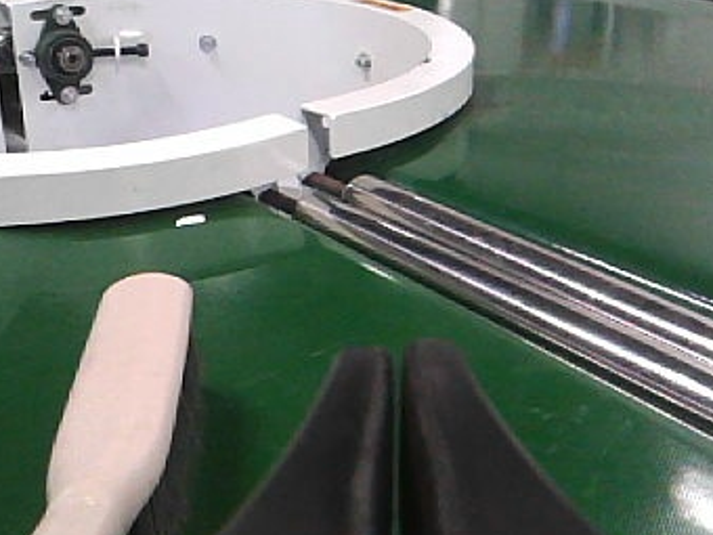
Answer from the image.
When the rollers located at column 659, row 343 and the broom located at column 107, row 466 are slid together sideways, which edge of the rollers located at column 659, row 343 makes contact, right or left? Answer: Left.
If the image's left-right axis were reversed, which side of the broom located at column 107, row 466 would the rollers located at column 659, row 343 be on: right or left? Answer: Left.
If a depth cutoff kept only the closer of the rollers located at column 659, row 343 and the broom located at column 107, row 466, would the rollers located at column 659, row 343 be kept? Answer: No.
